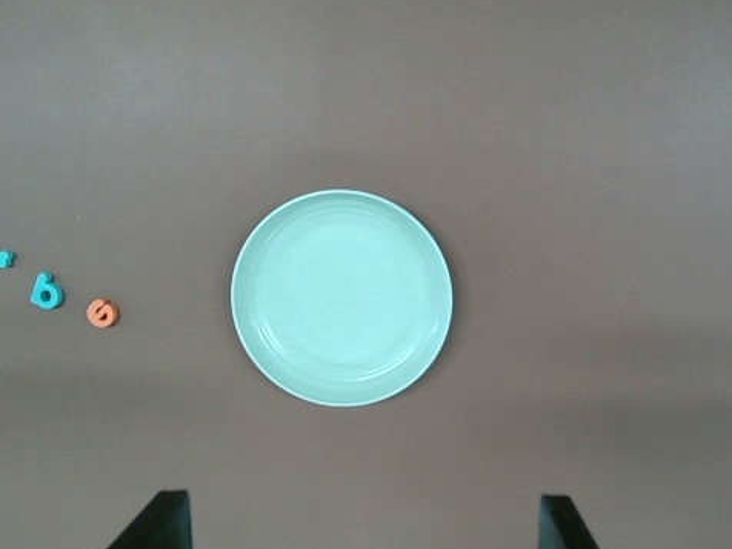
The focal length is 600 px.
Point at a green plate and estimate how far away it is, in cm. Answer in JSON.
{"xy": [342, 297], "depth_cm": 55.2}
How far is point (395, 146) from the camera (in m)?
0.53
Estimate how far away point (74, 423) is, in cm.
58.9
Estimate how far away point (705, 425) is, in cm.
57.0
